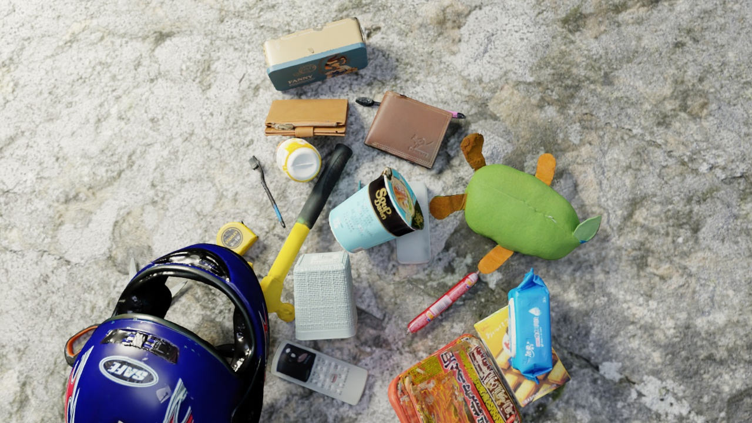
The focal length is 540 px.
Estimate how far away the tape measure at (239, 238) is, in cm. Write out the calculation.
Edge pixels: (221, 227), (249, 248)
Physical size ≈ 5.8 cm
Apparent size = √((249 − 221)² + (248 − 227)²) = 35 px
Distance from the camera = focal length × physical size / apparent size = 540 × 5.8 / 35 = 89.5 cm
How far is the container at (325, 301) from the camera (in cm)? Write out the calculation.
Edge pixels: (326, 252), (326, 339)
Physical size ≈ 13.2 cm
Apparent size = 339 − 252 = 87 px
Distance from the camera = focal length × physical size / apparent size = 540 × 13.2 / 87 = 81.9 cm
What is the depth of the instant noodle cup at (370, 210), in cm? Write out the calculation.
Edge pixels: (331, 230), (414, 193)
Physical size ≈ 14.1 cm
Apparent size = √((414 − 331)² + (230 − 193)²) = 91 px
Distance from the camera = focal length × physical size / apparent size = 540 × 14.1 / 91 = 83.7 cm
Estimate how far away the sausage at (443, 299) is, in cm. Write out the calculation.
Edge pixels: (407, 332), (478, 273)
Physical size ≈ 14.7 cm
Apparent size = √((478 − 407)² + (332 − 273)²) = 92 px
Distance from the camera = focal length × physical size / apparent size = 540 × 14.7 / 92 = 86.3 cm
